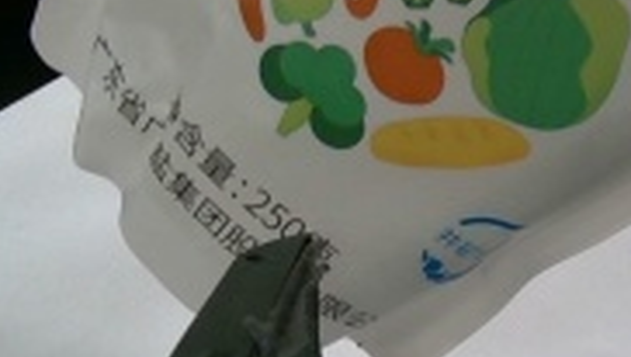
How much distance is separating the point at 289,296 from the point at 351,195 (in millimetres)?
46

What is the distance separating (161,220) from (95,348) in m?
0.101

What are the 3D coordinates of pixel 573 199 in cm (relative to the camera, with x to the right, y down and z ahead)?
(4.0, 0.3, 11.3)

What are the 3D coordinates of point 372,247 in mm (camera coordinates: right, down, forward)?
(10, 12, 130)

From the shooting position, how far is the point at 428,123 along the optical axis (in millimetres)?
119

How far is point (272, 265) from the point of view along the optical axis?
0.307 ft

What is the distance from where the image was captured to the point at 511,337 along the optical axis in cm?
18.2

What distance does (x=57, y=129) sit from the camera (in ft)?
1.352

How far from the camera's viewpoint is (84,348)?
23.4 centimetres

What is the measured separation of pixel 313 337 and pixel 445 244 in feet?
0.134

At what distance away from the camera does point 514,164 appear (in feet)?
0.373

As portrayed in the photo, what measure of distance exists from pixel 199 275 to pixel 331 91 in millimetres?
44

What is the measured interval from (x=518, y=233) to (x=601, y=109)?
0.026 m

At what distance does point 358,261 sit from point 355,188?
13 millimetres

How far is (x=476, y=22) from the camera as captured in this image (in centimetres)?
10.9

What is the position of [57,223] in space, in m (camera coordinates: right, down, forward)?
(-0.100, 0.019, 0.315)

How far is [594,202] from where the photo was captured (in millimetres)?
108

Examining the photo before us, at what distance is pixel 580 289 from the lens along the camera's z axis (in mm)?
189
